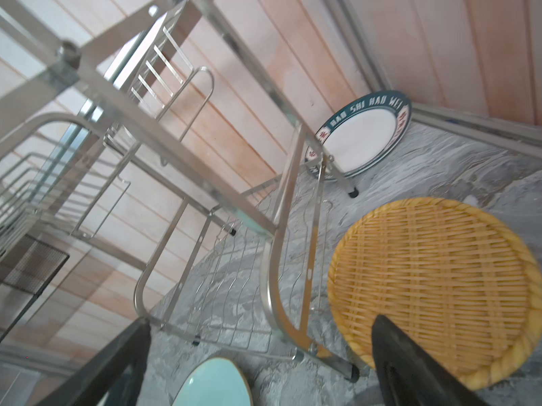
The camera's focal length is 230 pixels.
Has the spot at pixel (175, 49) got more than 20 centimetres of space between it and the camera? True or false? true
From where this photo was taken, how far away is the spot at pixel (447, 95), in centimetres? 37.1 centimetres
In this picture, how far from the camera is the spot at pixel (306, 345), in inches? 7.9 inches
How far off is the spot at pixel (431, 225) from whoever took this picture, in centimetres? 26.1 centimetres
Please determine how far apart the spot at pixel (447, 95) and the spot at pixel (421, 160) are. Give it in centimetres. 12.2 centimetres
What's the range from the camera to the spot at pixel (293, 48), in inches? 18.1 inches
